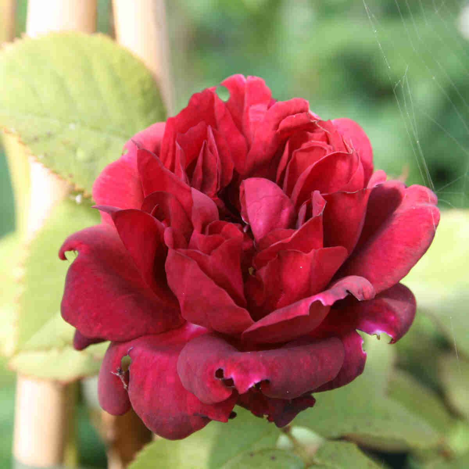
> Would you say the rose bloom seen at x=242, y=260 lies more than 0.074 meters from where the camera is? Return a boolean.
True
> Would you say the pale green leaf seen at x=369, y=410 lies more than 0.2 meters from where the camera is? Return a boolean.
True
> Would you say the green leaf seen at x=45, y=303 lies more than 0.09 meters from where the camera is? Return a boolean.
True
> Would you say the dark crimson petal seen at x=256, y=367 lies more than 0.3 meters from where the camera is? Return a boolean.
False
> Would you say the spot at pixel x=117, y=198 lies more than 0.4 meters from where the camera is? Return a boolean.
False
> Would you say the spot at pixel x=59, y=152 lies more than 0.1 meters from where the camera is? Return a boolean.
True
